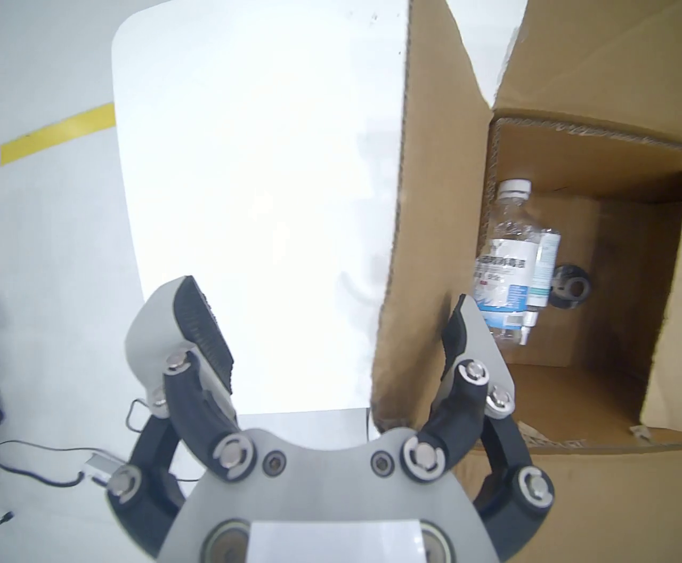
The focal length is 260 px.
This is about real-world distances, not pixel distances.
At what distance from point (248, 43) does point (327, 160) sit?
0.183 m

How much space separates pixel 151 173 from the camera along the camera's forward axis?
33.8 centimetres

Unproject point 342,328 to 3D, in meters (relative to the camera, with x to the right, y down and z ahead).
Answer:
(0.015, 0.059, 0.345)

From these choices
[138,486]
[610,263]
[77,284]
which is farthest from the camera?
[77,284]

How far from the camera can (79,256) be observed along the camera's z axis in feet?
3.344

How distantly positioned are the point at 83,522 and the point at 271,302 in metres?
1.888

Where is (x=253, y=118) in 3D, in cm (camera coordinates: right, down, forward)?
(-10.0, -21.2, 31.9)

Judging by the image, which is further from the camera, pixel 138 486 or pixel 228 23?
pixel 228 23

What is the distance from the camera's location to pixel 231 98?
0.318 m

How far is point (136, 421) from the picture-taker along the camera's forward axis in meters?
1.078

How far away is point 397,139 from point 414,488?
34.4 centimetres

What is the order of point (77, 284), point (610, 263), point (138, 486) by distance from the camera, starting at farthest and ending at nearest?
point (77, 284)
point (610, 263)
point (138, 486)

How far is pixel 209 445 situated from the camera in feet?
0.202

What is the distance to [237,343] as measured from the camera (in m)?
0.360

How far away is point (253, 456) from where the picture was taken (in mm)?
57

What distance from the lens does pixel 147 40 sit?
0.314 meters

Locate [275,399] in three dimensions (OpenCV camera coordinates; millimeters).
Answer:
(-82, 165, 365)

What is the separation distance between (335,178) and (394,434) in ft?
1.018

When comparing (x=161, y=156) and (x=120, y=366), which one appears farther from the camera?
(x=120, y=366)

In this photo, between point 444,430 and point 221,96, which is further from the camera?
point 221,96

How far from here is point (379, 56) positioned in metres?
0.297

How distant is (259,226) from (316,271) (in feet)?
0.318

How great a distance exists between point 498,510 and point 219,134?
0.413 meters
